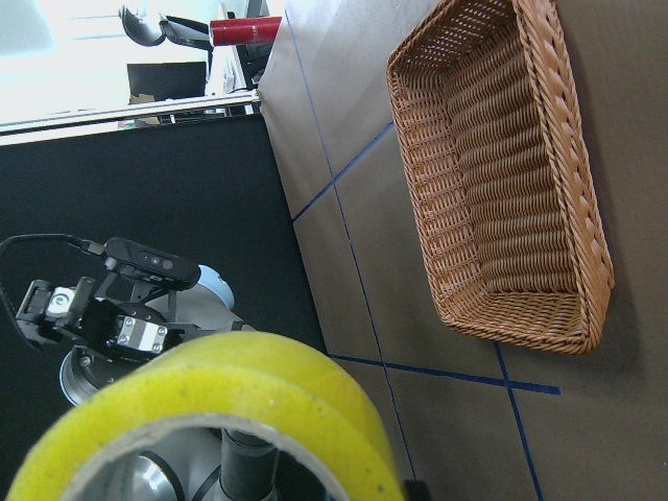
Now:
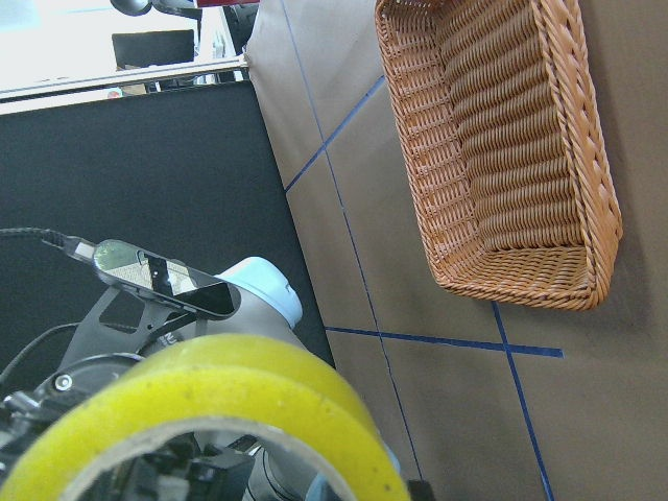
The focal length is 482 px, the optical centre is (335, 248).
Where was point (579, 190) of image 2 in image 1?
[573, 246]
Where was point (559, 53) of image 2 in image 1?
[554, 124]
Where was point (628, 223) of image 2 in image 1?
[619, 274]
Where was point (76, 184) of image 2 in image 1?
[91, 211]
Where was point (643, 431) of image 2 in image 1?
[635, 468]
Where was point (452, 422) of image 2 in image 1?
[454, 453]
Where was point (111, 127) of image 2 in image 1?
[126, 157]
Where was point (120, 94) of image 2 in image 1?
[135, 125]
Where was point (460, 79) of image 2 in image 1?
[465, 133]
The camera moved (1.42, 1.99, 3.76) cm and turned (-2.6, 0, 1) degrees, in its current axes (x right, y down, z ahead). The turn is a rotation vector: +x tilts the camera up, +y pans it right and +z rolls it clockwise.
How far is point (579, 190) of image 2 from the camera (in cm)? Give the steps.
Match in image 1: (573, 246)
Lens distortion: small
Without the rotation = (573, 246) rotated by (2.6, 0, -1) degrees = (573, 220)
Parallax in y = 220 - 190 = 30 px
Pixels from centre = 220 - 248 = -28 px
Depth = (focal length × move down - pixels from centre × move ahead) / parallax = (482 × 1.99 - (-28) × 3.76) / 30 = (959.18 - (-105.28)) / 30 = 1064.46 / 30 = 35.5 cm
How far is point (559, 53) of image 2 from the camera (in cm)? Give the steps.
Match in image 1: (554, 124)
Lens distortion: small
Without the rotation = (554, 124) rotated by (2.6, 0, -1) degrees = (554, 97)
Parallax in y = 97 - 53 = 44 px
Pixels from centre = 97 - 248 = -151 px
Depth = (focal length × move down - pixels from centre × move ahead) / parallax = (482 × 1.99 - (-151) × 3.76) / 44 = (959.18 - (-567.76)) / 44 = 1526.94 / 44 = 34.7 cm
